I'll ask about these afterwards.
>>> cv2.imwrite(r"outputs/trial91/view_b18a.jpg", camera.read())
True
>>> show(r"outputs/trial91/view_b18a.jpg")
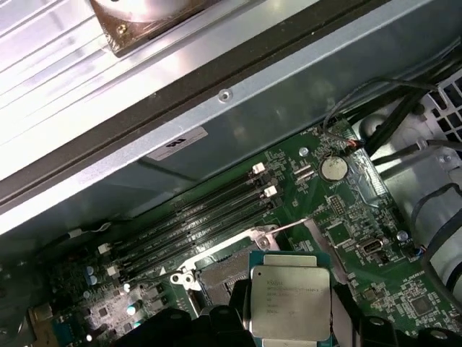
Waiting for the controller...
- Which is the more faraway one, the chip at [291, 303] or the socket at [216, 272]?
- the socket
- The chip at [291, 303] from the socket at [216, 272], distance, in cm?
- 10.7 centimetres
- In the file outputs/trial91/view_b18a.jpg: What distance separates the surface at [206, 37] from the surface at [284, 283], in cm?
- 24.5 centimetres
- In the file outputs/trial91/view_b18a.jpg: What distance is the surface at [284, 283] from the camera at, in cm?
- 14.2 centimetres
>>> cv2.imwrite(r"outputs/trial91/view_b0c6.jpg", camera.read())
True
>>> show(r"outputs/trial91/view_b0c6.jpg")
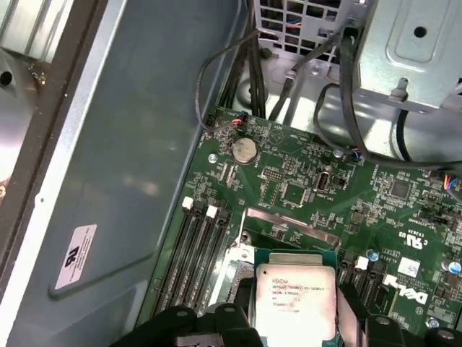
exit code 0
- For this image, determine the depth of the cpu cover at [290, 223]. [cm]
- 22.5 centimetres
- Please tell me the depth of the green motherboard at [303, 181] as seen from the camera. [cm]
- 22.5 centimetres
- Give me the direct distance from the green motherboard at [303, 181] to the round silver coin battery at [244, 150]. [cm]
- 5.2 centimetres
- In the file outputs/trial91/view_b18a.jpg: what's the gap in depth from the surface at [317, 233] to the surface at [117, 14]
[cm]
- 10.5 centimetres
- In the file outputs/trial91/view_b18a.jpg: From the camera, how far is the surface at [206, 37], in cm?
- 28.4 centimetres
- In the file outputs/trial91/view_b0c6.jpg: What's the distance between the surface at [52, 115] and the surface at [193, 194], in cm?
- 15.2 centimetres
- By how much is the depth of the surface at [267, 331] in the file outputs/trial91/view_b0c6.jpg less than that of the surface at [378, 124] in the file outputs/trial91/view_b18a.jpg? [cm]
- 10.3 centimetres
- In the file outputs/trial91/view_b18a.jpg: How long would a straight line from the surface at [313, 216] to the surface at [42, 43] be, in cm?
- 33.9 centimetres
